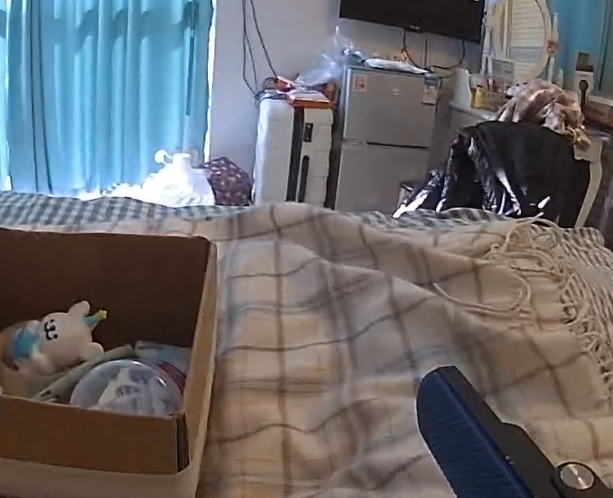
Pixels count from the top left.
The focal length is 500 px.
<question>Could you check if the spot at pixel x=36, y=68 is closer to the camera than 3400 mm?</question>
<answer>Yes</answer>
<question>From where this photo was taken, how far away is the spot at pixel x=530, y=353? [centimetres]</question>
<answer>About 32 cm from the camera.</answer>
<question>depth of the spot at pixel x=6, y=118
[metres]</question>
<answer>1.97 m from the camera.</answer>
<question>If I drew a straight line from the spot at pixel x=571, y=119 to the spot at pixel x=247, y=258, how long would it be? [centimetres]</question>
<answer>Estimated: 125 cm.</answer>
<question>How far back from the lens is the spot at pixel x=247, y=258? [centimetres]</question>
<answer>Looks like 51 cm.</answer>
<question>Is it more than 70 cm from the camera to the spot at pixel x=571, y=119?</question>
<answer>Yes</answer>
